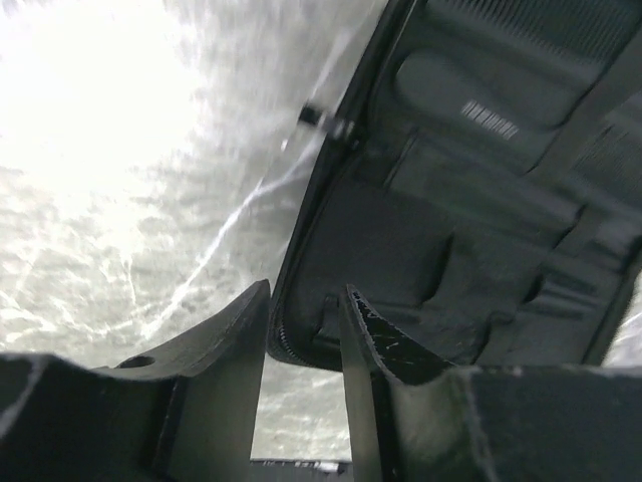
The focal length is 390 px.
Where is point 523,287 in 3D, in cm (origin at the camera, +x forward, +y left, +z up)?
(19.9, -10.4, -2.2)

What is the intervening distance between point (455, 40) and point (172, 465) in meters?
0.162

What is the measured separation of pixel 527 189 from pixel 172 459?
0.196 m

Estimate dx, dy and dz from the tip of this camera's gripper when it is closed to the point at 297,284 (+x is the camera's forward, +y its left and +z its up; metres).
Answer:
(0.023, 0.004, 0.000)

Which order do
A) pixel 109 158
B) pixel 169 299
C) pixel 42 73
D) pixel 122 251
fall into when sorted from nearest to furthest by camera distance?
pixel 42 73 < pixel 109 158 < pixel 122 251 < pixel 169 299

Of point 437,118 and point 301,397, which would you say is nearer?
point 437,118

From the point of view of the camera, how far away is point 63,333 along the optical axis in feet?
0.670

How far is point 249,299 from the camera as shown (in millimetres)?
120

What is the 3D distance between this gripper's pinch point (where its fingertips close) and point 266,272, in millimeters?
61

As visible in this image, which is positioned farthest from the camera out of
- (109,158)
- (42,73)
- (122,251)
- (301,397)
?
(301,397)

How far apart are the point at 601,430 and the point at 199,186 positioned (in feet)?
0.547

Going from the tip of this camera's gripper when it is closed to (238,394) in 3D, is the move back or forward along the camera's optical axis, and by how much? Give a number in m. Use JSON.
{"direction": "back", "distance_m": 0.053}

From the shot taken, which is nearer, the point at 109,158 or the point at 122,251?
the point at 109,158

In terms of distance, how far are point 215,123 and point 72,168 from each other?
61 millimetres

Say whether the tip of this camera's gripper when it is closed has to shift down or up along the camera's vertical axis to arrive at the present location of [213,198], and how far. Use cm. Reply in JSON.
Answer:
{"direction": "up", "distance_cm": 3.8}

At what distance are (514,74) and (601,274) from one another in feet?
0.487

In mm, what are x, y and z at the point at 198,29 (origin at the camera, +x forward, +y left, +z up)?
(141, 44, 78)

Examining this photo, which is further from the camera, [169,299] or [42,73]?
[169,299]

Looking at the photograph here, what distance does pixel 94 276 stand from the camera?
7.44 inches

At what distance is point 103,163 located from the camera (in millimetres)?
161

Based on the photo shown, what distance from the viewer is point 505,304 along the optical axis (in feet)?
0.650

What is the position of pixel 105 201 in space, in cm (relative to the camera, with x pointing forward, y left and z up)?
(17.0, 9.3, 1.8)

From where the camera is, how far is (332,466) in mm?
326

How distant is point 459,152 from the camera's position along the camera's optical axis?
17.8cm

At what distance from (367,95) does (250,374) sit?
11.5 centimetres

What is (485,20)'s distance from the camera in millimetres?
149

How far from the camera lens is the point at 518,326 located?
0.205 meters
